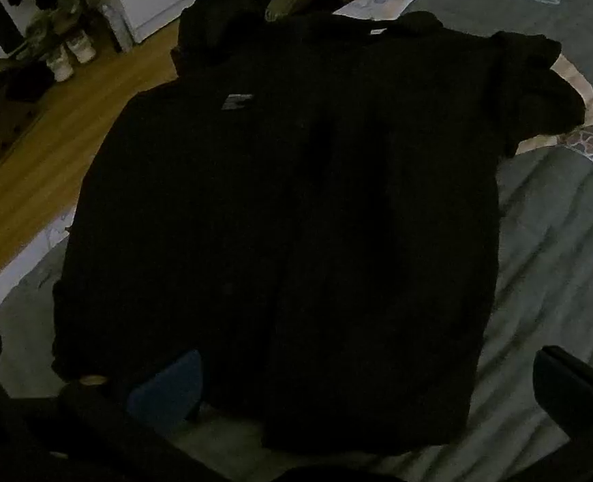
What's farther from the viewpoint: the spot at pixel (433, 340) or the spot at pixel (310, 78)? The spot at pixel (310, 78) is farther.
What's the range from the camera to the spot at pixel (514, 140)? The camera is 532 millimetres from the spot at pixel (514, 140).
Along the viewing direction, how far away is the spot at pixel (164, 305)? Approximately 445 millimetres.
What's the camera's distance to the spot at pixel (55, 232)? 676 millimetres from the camera.
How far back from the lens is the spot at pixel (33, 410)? 81 millimetres, roughly.
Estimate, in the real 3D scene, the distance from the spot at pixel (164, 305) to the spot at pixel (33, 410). It comes to 371 millimetres.
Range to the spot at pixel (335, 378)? The depth is 373 millimetres.
